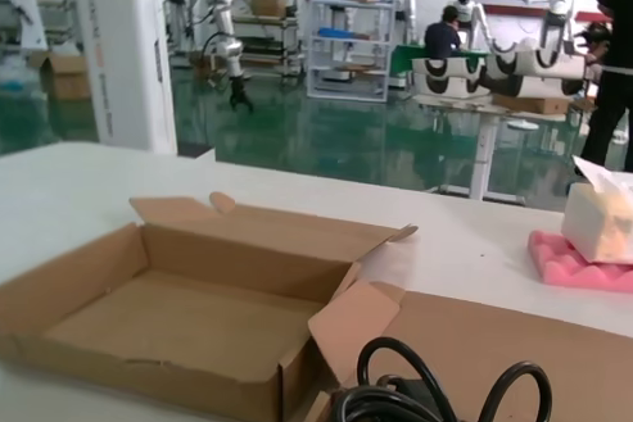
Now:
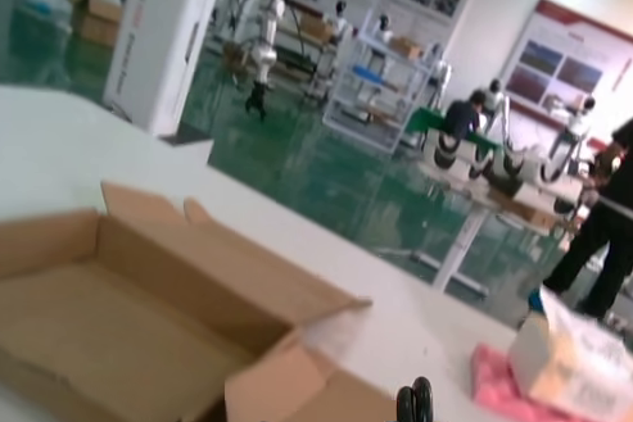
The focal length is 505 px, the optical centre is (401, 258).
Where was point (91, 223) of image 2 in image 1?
[135, 234]
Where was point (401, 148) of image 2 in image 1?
[392, 93]
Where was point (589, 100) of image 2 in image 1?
out of view
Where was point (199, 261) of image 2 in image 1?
[243, 237]
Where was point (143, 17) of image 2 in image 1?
[104, 53]
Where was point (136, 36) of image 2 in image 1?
[106, 74]
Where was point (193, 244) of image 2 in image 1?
[232, 226]
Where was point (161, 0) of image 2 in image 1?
[114, 30]
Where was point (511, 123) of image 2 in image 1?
[492, 27]
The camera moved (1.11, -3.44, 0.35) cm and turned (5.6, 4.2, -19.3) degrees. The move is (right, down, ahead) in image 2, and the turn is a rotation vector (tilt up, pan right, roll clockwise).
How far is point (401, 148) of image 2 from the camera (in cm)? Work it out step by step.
Match in image 1: (392, 93)
Lens distortion: small
Without the rotation = (392, 93) rotated by (-5.6, -4.2, 19.3) degrees = (402, 145)
Disparity in y = 145 - 148 = -3 px, too small to triangulate
Estimated depth: about 604.2 cm
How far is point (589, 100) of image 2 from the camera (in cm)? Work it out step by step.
Match in image 1: out of view, so can't triangulate
Estimated depth: about 560.1 cm
